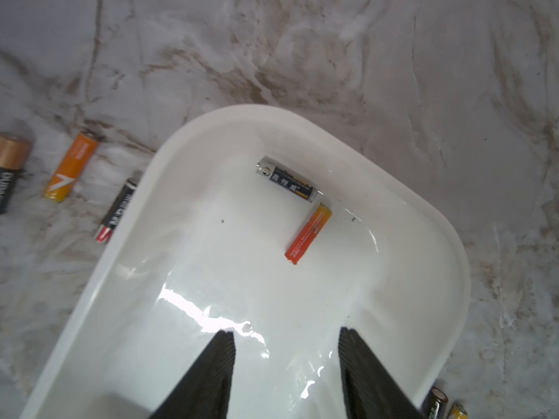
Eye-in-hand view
- To center the orange battery @ (x=319, y=219) on the gripper's axis, what sideways and vertical motion is required?
[A] right 0.021 meters, up 0.008 meters
[B] left 0.021 meters, up 0.008 meters
- A
- How far must I push the gripper forward so the fingertips line up with the orange battery @ (x=319, y=219)?
[A] 0.147 meters
[B] 0.082 meters
- B
